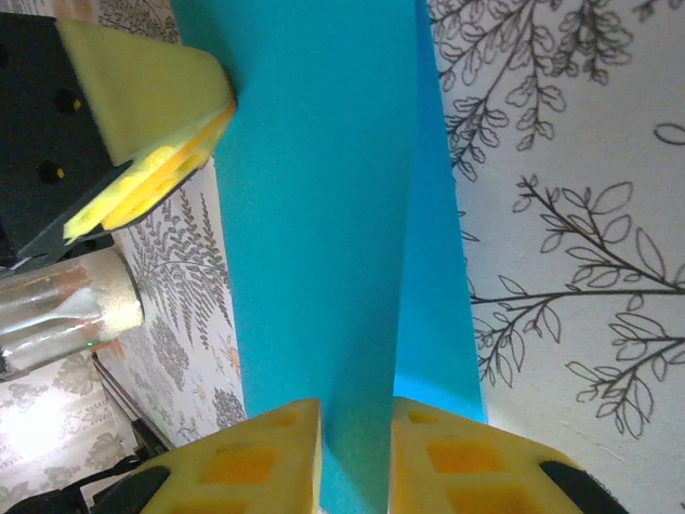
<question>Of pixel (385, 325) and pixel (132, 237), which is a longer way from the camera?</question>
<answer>pixel (132, 237)</answer>
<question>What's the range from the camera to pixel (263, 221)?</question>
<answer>13.2 cm</answer>
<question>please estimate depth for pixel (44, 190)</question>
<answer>10.2 cm</answer>
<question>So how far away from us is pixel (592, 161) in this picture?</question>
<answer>6.4 cm</answer>
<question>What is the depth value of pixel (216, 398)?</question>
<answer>24.1 cm</answer>
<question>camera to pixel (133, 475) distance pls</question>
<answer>6.3 cm</answer>
